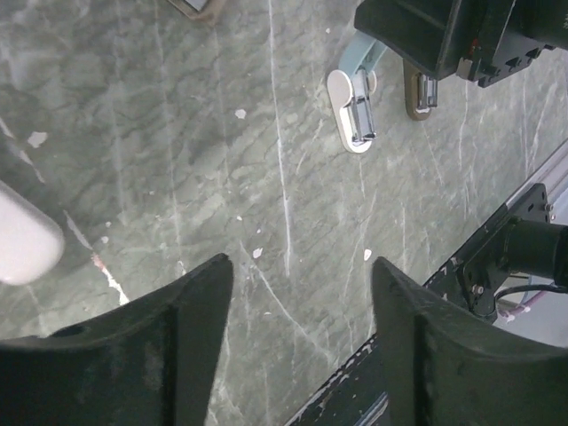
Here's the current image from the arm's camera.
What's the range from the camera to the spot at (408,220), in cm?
35.3 cm
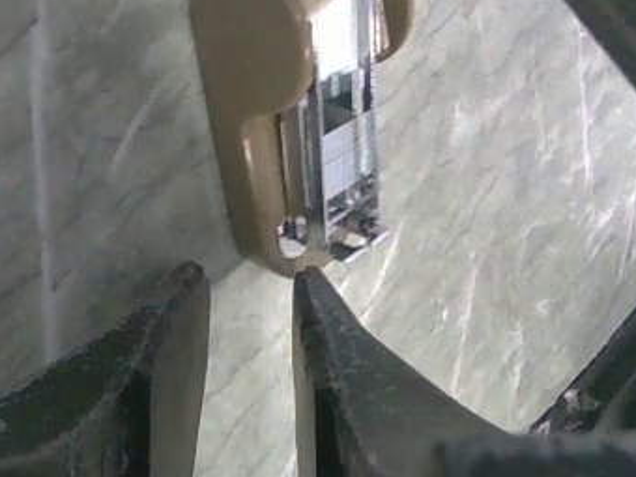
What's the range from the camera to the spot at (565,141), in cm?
24.2 cm
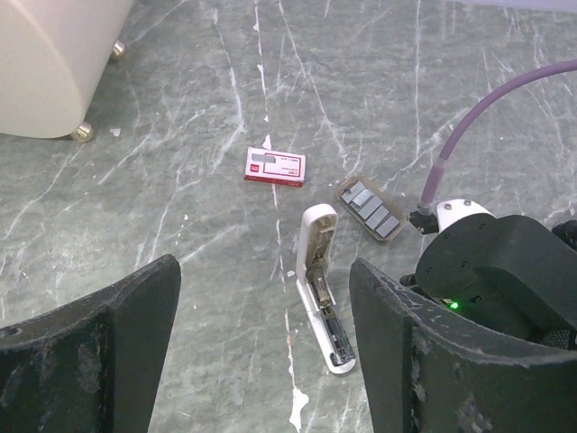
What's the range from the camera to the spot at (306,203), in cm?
45.7 cm
